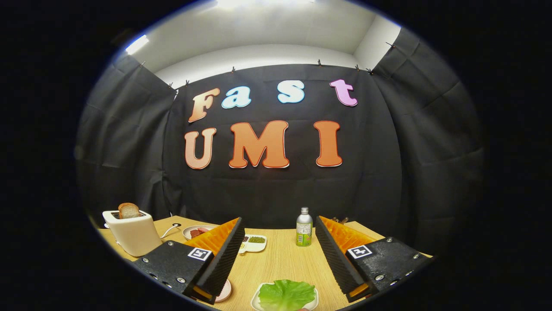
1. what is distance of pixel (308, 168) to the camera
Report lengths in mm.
804 mm
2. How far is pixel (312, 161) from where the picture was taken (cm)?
80.9 cm
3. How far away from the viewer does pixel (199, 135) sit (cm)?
91.6 cm
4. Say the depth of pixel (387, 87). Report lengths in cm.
75.9 cm
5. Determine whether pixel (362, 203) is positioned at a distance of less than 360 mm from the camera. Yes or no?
no
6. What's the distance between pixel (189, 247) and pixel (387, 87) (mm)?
1421 mm
